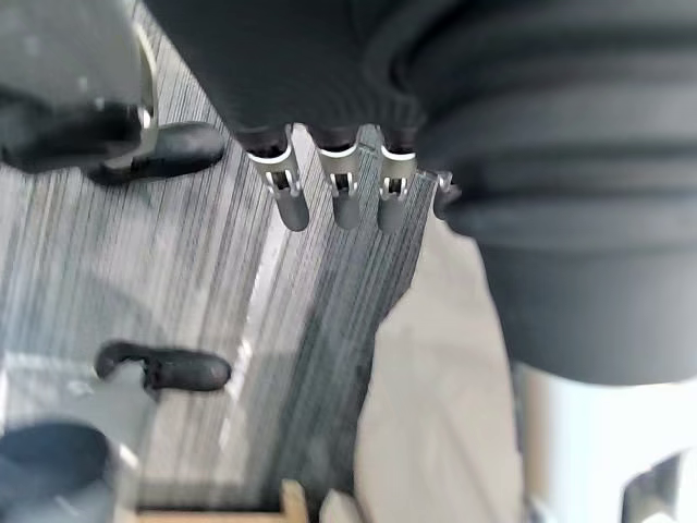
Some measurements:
Question: If I'm looking through this camera, how far away is pixel column 363, row 376?
Options: 1052 mm | 669 mm
Answer: 669 mm

Question: What distance is pixel column 26, row 382 from the camera at?
Options: 335 mm | 531 mm
Answer: 531 mm

Question: What's the camera's distance to pixel column 380, row 86?
Options: 64 mm | 127 mm | 252 mm | 500 mm
Answer: 64 mm

